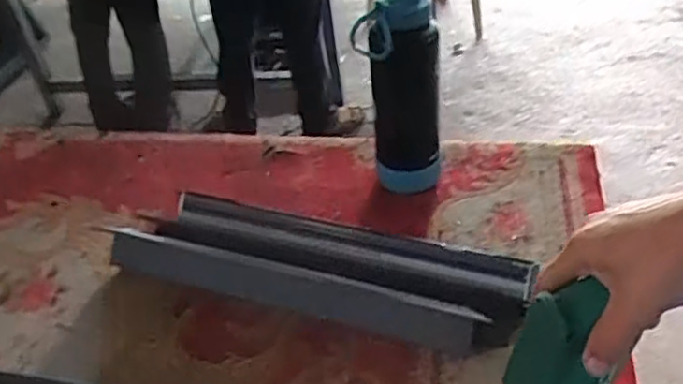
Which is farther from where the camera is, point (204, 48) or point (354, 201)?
point (204, 48)

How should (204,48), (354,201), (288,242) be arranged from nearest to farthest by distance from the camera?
(288,242), (354,201), (204,48)

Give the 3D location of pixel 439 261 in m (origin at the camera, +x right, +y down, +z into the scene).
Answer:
(0.113, 0.081, 0.783)

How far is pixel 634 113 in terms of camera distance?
228.3cm

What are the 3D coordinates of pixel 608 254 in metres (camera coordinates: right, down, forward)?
(0.177, 0.041, 0.449)

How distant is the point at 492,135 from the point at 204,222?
1604mm

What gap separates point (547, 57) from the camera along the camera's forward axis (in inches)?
101.19

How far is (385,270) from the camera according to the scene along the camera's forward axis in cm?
79.6

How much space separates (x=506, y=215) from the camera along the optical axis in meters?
0.901

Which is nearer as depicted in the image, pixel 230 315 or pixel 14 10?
pixel 230 315

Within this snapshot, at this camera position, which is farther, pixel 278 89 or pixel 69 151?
pixel 278 89

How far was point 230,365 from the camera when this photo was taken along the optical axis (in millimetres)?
776

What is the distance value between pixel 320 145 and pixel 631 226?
63.8cm

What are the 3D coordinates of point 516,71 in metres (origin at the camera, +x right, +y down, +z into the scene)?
(0.648, -0.444, 2.503)

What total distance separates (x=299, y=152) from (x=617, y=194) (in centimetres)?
133.3

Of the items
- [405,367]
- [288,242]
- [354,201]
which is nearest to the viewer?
[405,367]

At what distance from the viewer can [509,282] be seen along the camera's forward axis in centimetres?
75.0

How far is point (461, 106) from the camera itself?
2.459m

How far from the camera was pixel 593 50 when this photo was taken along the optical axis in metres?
2.603

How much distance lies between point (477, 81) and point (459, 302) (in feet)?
6.306

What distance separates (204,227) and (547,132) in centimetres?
169.9

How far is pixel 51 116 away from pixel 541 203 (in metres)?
2.298

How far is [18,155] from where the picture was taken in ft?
3.573
